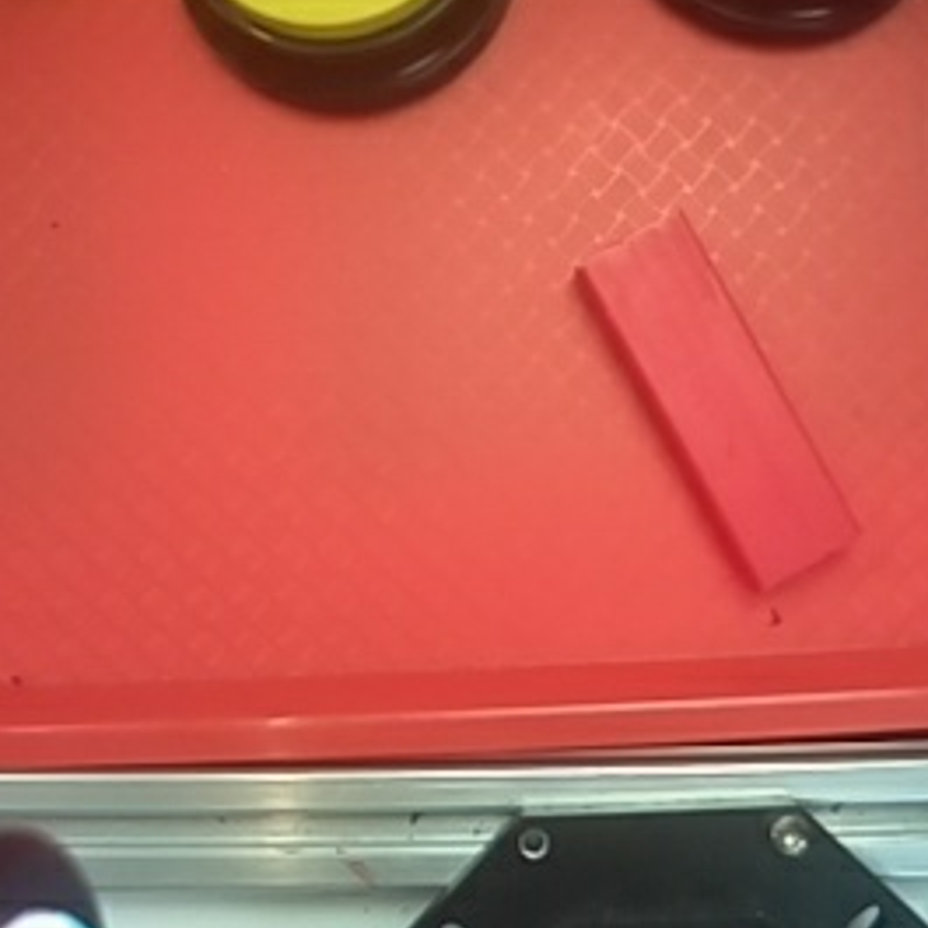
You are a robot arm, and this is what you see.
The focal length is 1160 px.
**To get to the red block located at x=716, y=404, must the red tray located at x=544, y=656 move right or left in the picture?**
right

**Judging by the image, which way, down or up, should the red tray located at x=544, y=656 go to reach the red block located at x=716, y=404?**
up

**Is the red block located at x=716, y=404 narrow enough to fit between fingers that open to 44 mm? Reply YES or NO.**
YES

